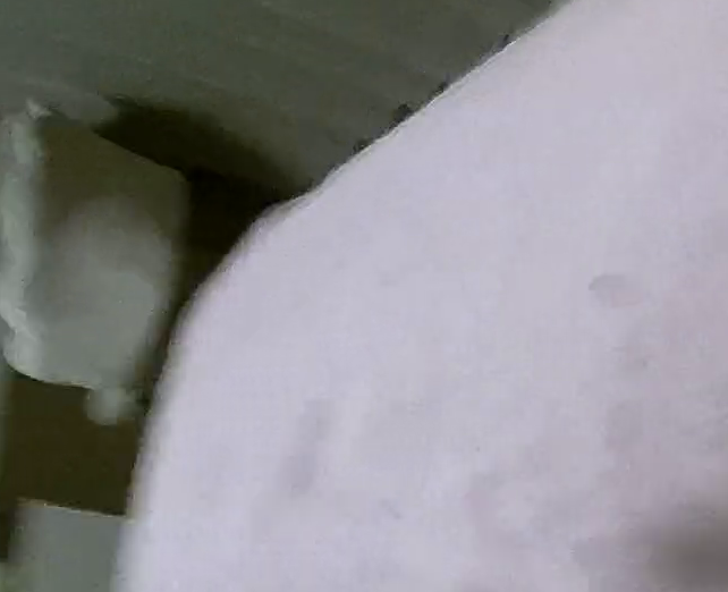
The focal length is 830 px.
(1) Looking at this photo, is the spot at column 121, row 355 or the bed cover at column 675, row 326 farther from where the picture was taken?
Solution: The spot at column 121, row 355
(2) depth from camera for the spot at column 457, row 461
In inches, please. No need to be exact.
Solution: About 12 inches
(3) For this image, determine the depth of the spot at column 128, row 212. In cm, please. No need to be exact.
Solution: About 150 centimetres
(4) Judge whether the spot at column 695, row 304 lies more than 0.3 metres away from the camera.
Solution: No
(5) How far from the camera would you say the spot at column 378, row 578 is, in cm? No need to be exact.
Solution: About 34 centimetres
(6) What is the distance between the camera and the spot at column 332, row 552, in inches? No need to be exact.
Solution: About 15 inches
